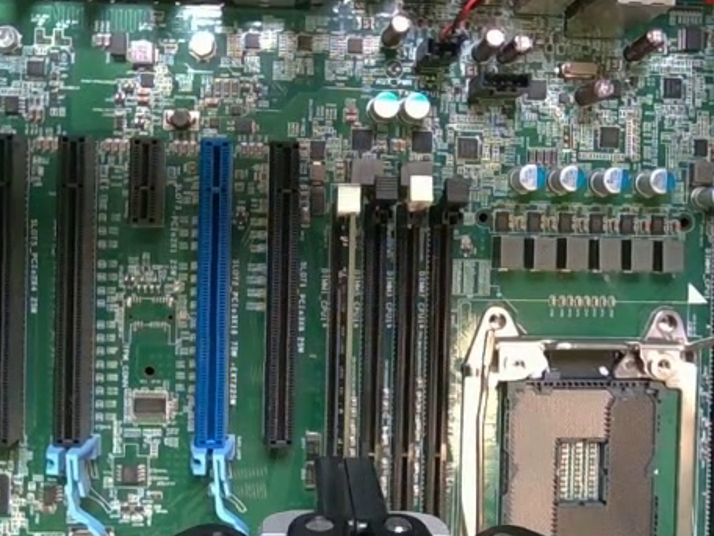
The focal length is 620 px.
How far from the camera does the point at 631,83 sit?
20.5 cm

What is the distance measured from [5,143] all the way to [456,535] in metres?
0.182

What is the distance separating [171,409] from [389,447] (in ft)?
0.226

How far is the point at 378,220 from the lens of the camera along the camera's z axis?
0.182 m

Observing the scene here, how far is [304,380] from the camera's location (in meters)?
0.193

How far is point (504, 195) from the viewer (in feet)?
0.659

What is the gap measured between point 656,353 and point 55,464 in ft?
0.613

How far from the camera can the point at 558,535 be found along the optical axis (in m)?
0.206

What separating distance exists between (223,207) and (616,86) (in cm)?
13.2

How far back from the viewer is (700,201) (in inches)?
8.23

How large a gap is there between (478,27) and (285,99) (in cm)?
6.6

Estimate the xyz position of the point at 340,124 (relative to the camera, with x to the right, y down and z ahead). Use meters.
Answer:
(-0.005, -0.045, 0.192)

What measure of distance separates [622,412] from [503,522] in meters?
0.052

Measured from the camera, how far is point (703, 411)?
214mm

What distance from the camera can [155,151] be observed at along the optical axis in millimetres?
173

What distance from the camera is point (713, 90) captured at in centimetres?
21.0

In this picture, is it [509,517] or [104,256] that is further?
[509,517]

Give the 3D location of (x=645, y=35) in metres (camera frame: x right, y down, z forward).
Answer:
(0.088, -0.071, 0.194)

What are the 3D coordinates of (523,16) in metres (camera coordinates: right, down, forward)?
(0.053, -0.080, 0.198)

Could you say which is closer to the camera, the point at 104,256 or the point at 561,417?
the point at 104,256
